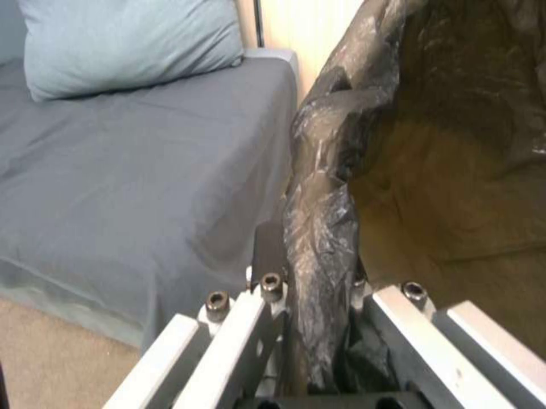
Depth comparison between the surface at (28, 109) and the surface at (409, 323): which is farther? Format: JSON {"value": "surface at (28, 109)"}
Is it the case that the surface at (408, 375) is closer to the camera than the surface at (54, 212)? Format: JSON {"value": true}
Distance to the surface at (34, 372) exceeds distance to the surface at (180, 165) by how much, in cm? Format: JSON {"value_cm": 11.1}
How far does the surface at (254, 169) lie from the point of view of this shot, in cm? Format: JSON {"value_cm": 59.2}
What's the distance between the surface at (28, 109) and the surface at (254, 169), in cm? Format: JSON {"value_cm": 71.7}
How far is the surface at (54, 212) from the surface at (34, 372), in cm? Format: JSON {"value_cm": 36.7}
